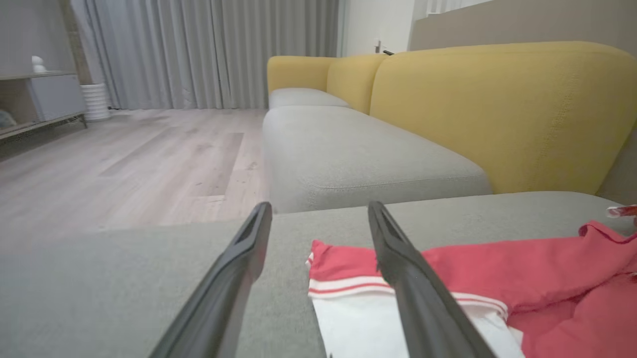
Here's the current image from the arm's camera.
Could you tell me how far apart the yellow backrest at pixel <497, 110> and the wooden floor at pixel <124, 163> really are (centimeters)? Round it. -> 186 cm
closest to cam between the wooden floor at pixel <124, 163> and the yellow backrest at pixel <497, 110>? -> the yellow backrest
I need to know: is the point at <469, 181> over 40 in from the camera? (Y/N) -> N
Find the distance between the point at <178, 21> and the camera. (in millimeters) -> 2767 mm
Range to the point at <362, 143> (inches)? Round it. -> 29 in
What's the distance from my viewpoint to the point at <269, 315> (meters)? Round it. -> 0.20 m
